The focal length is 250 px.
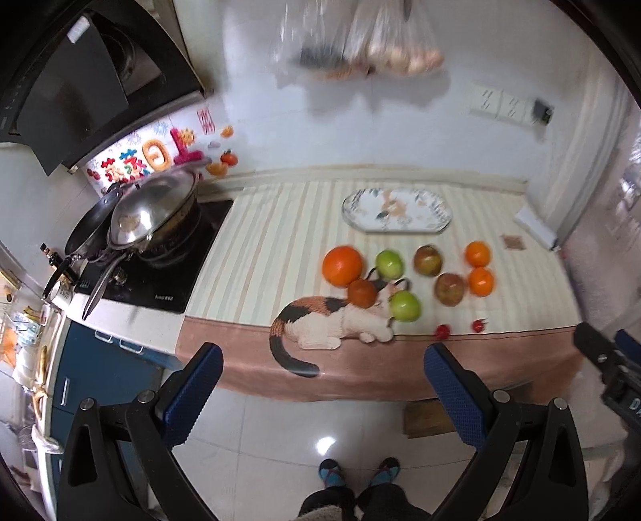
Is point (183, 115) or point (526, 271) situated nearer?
point (526, 271)

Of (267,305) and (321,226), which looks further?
(321,226)

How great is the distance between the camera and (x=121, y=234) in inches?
18.39

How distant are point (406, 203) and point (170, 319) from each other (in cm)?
67.2

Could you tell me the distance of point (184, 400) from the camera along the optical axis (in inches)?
2.86

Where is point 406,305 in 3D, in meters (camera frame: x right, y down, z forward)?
(0.151, 0.059, 0.417)

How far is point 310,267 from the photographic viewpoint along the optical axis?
54.3 centimetres

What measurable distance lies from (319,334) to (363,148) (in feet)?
1.695

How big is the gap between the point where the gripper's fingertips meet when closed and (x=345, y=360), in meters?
0.313

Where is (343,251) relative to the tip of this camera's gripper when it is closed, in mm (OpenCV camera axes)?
(42, -76, 342)

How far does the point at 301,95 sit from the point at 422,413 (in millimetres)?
1150

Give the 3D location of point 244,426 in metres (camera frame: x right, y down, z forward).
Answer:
(-0.389, 0.774, 1.019)

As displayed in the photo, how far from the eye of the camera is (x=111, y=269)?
1.413ft

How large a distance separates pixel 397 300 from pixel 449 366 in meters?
0.350

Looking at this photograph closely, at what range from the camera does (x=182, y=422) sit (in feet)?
0.224

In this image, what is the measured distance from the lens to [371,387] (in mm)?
410

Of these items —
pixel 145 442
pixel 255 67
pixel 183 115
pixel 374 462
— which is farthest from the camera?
pixel 374 462

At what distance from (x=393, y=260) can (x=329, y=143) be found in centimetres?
39.5

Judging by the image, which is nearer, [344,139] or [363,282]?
[363,282]

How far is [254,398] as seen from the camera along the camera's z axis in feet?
3.615

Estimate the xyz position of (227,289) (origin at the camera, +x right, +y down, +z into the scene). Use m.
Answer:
(-0.218, 0.040, 0.537)

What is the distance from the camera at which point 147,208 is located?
1.562ft

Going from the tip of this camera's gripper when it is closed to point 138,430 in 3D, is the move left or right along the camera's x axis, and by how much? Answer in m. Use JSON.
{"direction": "left", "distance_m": 0.057}

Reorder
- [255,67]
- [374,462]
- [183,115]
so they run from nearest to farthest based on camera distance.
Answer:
[255,67]
[183,115]
[374,462]

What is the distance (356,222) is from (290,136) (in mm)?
317

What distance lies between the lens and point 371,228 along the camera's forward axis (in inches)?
22.45

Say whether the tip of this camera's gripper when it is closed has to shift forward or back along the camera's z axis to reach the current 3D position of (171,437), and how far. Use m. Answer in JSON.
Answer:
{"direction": "back", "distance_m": 0.072}
